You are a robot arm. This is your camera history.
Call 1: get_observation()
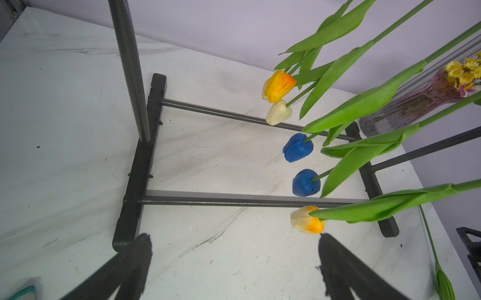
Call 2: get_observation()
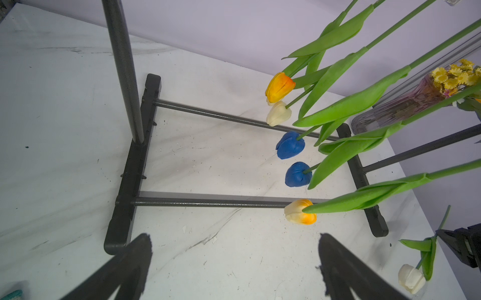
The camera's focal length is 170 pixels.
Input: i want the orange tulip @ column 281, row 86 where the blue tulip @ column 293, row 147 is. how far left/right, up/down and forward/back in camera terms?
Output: Right: 2.3 cm; down: 8.1 cm; forward: 1.9 cm.
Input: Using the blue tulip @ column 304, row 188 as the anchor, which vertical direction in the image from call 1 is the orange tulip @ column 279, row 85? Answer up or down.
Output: Up.
